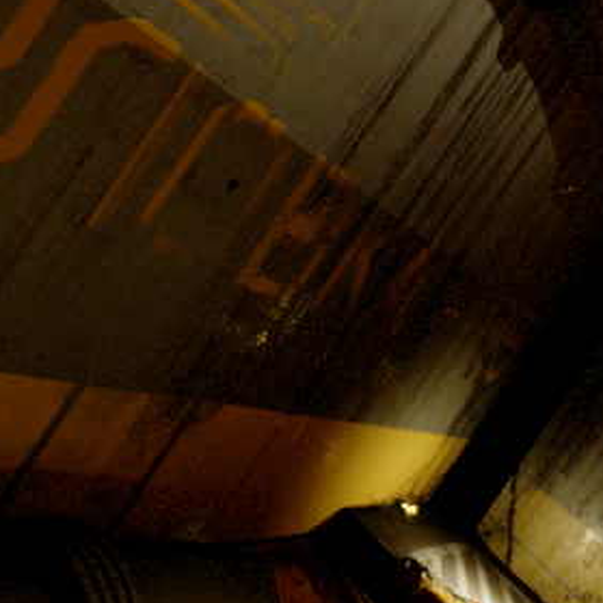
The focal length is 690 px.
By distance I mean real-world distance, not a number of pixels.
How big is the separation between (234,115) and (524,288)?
13.1 ft

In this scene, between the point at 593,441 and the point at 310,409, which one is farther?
the point at 593,441

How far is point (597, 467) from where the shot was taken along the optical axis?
674 centimetres

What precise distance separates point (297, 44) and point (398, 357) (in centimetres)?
282

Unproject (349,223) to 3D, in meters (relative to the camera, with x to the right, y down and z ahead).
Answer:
(0.28, -0.45, 3.80)

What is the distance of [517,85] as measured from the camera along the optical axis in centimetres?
414

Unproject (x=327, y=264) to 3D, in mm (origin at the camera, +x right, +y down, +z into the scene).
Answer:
(159, -225, 3886)

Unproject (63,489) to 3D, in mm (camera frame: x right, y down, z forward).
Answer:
(-1098, 854, 3510)

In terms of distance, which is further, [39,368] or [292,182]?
[292,182]

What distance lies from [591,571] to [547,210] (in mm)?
3499

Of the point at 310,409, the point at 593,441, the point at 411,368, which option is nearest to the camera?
the point at 310,409

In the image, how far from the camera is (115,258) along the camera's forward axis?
2.90 metres

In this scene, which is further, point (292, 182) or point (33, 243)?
point (292, 182)

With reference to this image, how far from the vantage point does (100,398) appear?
332 cm

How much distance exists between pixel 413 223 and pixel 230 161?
1.62 m

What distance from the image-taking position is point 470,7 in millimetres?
3426

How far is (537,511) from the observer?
22.9ft

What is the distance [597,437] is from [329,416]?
335 centimetres

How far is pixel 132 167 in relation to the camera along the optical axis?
269cm

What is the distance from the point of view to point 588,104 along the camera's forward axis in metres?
4.95

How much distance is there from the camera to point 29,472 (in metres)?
3.29

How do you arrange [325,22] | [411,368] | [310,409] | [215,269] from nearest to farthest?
[325,22] < [215,269] < [310,409] < [411,368]

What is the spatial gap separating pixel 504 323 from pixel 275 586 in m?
3.56
